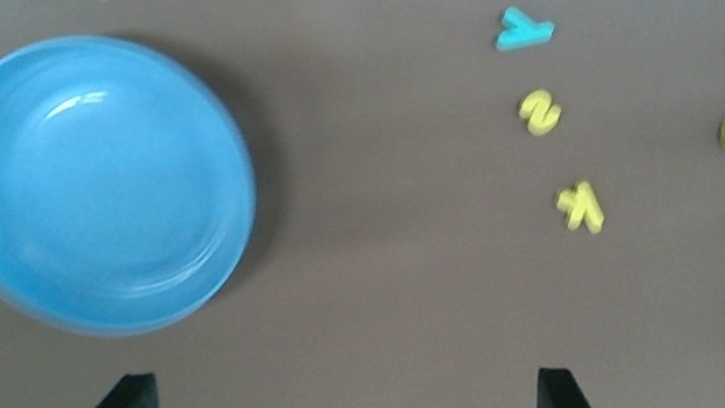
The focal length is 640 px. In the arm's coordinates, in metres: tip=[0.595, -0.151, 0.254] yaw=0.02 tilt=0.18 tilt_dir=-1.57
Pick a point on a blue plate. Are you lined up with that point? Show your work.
Blue plate: pixel (98, 175)
Where the gripper would land: (376, 127)
Offset right in the picture ≈ -0.186 m
Offset up in the picture ≈ -0.026 m
Picture right, in the arm's axes = (cos(yaw), sin(yaw)) = (cos(0.02), sin(0.02)) = (1.000, 0.020)
Picture up, in the arm's axes = (-sin(yaw), cos(yaw)) = (-0.020, 1.000)
Move = offset right × picture right + offset up × picture up = -0.186 × (1.000, 0.020) + (-0.026) × (-0.020, 1.000) = (-0.185, -0.030) m
Target = tip + move = (0.595, -0.151) + (-0.185, -0.030) = (0.410, -0.181) m
Distance to move = √((-0.185)² + (-0.030)²) = 0.187 m
Lined up (within 0.02 m)? 0.187 ≥ 0.02, so no
